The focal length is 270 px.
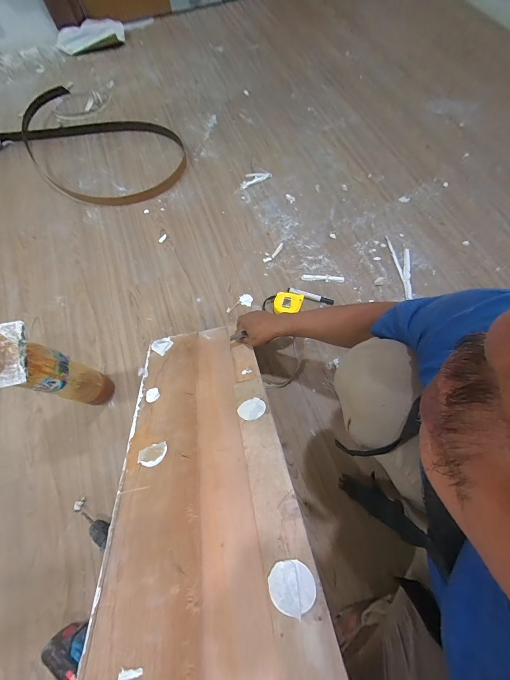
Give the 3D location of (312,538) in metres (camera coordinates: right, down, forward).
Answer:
(0.126, 0.435, 0.594)

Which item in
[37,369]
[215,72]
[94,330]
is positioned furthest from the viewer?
[215,72]

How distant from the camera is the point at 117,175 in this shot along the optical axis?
102.6cm

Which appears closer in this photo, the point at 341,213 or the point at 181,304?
the point at 181,304

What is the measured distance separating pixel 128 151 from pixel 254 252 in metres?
0.70

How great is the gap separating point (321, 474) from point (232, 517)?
1.058 ft

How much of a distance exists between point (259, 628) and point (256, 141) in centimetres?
133.5

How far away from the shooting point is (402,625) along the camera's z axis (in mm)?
329

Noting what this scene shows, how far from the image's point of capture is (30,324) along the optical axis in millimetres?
815

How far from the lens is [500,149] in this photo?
1.05 metres

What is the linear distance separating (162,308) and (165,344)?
0.464 ft

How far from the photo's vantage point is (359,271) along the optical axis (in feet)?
2.78

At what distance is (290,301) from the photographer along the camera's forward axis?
775 mm

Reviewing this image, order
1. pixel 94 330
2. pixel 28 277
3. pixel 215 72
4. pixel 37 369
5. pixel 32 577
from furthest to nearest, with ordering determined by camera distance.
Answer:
pixel 215 72 > pixel 28 277 > pixel 94 330 > pixel 32 577 > pixel 37 369

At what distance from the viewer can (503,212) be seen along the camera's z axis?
3.041 ft

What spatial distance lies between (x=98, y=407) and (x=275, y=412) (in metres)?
0.47

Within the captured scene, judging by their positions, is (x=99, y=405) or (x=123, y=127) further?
(x=123, y=127)

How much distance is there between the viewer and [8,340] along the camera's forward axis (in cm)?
45.3

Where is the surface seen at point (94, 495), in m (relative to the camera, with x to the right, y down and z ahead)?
(-0.380, 0.368, 0.641)

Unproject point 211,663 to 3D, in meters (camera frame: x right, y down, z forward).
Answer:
(-0.045, 0.333, 0.279)

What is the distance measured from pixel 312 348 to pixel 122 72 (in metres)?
1.55

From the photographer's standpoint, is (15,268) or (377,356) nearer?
(377,356)

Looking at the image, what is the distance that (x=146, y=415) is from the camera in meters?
0.55
